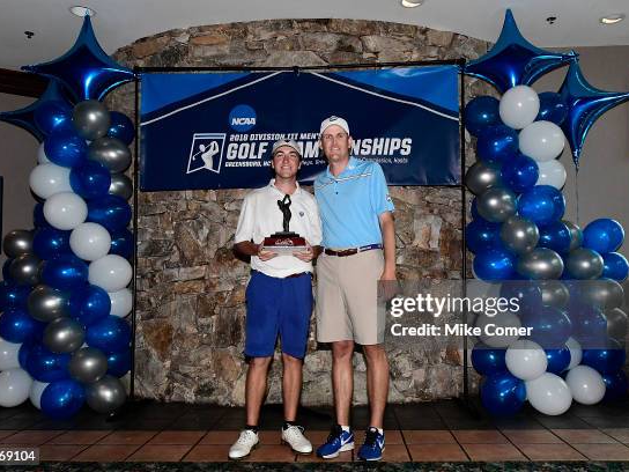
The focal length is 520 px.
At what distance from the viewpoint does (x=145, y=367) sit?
4028 mm

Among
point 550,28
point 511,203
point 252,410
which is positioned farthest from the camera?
point 550,28

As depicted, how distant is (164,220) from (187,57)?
133cm

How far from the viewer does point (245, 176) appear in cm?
396

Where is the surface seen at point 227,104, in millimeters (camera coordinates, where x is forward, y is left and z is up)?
(4014, 670, 1008)

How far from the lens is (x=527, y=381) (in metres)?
3.46

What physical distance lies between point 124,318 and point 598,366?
11.4 feet

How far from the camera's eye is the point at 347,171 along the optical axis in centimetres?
278

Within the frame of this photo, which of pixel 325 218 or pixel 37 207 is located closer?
pixel 325 218

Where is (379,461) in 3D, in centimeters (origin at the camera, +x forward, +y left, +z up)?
(256, -32, -110)

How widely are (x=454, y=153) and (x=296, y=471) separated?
257cm

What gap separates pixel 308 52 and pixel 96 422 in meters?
3.06

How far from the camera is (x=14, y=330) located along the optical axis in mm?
3734

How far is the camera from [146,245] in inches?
162

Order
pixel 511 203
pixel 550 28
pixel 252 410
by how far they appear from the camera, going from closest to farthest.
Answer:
pixel 252 410 → pixel 511 203 → pixel 550 28

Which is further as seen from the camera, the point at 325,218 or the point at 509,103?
the point at 509,103

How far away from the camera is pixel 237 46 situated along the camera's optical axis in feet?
13.7

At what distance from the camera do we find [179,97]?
4.06 m

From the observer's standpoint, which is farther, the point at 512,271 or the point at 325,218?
the point at 512,271

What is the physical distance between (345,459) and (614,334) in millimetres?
2307

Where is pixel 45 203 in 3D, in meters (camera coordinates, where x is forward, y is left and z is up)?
(3.69, 1.90, 0.23)

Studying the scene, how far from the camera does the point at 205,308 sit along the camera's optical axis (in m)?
3.97

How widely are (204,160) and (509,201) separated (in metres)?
2.23
